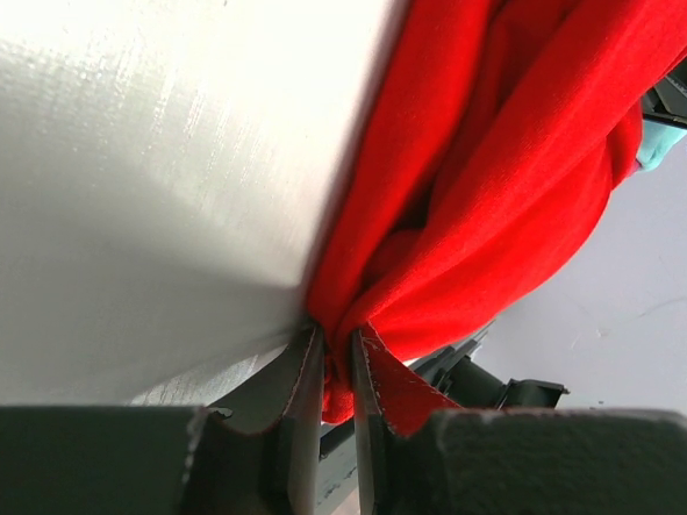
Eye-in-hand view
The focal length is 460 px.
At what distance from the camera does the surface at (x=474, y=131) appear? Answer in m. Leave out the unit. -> 0.135
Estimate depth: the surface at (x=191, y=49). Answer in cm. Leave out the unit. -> 6.4
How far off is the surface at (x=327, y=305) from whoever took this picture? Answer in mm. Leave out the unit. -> 137
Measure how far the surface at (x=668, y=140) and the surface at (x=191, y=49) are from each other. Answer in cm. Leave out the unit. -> 43.3
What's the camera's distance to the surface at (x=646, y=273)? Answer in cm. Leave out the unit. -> 76.2
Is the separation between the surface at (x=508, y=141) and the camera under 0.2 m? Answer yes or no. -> yes
